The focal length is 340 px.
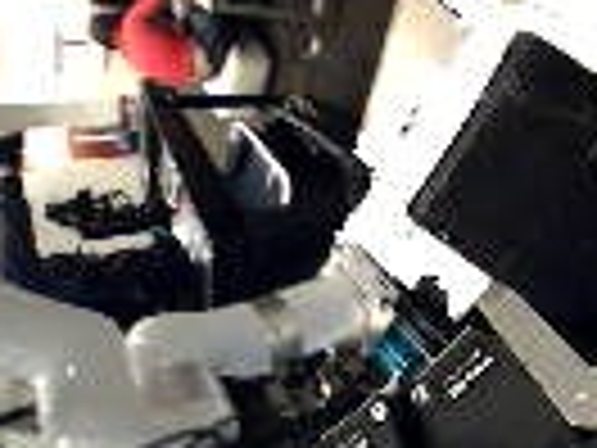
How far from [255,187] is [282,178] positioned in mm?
185

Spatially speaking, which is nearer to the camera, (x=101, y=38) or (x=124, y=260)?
(x=124, y=260)

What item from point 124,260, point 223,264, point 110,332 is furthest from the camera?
point 124,260

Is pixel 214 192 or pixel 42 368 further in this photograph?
pixel 214 192

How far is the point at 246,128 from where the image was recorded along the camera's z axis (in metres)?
0.977

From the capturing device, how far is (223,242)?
644 millimetres

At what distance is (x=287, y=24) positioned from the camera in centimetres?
177.3

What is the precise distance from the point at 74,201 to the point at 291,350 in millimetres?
974

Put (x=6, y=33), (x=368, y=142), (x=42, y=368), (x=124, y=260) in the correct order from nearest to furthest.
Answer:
(x=42, y=368) → (x=368, y=142) → (x=124, y=260) → (x=6, y=33)

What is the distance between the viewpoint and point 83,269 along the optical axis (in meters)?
0.872

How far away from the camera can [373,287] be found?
48.7 centimetres

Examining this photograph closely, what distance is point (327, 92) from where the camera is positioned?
1.617 meters

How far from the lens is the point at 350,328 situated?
0.493 metres

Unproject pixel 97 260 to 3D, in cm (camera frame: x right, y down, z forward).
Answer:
(-56.2, 12.8, 90.8)

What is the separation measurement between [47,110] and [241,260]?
21.003 ft

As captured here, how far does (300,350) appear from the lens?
0.459 metres

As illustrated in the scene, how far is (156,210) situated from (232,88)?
40.88 inches

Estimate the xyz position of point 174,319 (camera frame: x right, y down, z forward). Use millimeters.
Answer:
(-148, 120, 411)

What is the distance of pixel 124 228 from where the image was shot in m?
1.123

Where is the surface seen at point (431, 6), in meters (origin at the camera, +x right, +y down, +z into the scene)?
(0.174, -0.268, 0.355)

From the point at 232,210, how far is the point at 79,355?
465 millimetres

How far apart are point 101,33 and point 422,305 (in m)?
1.941

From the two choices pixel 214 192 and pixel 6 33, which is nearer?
pixel 214 192
